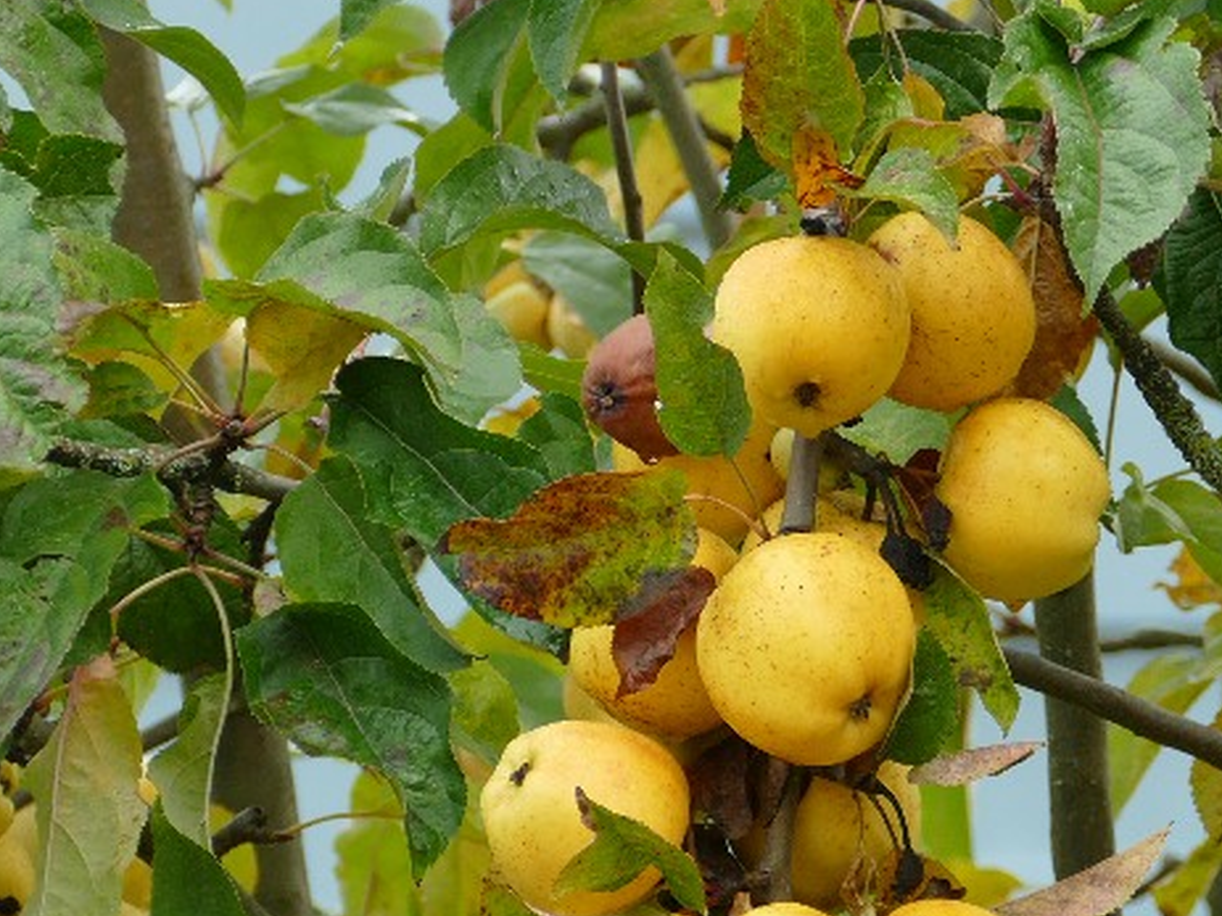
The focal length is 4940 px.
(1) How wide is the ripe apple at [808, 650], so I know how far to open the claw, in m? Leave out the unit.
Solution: 0.046
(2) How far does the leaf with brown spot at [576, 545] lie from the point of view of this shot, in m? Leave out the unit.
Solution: 0.998
